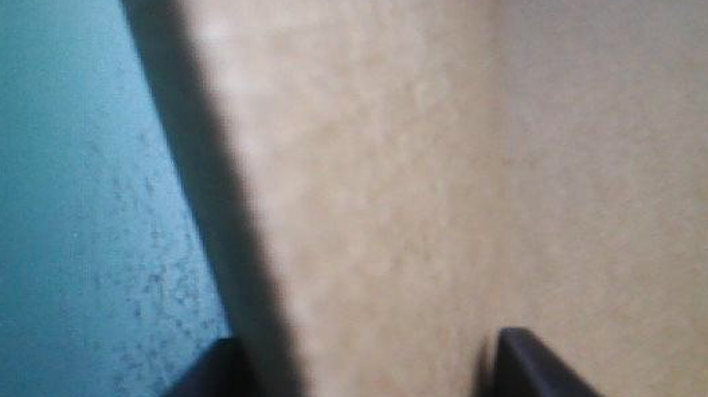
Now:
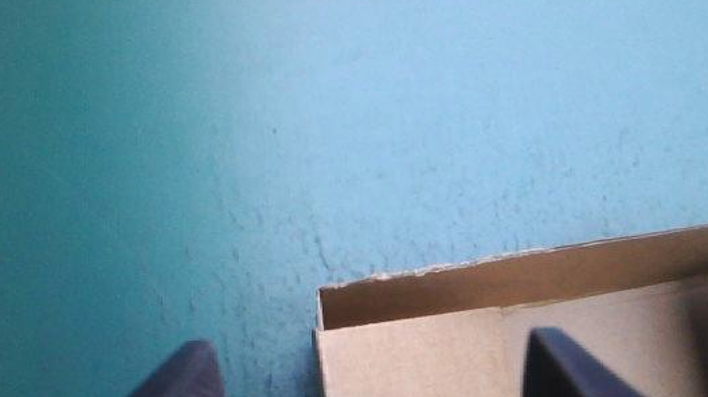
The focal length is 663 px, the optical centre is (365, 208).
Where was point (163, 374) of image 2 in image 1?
on the gripper
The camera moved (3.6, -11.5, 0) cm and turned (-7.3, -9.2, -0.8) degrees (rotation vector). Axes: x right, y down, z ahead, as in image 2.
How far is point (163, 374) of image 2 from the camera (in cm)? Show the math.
Same point in image 1: it moves with the camera, so can't triangulate
Depth by eye ≈ 10.1 cm
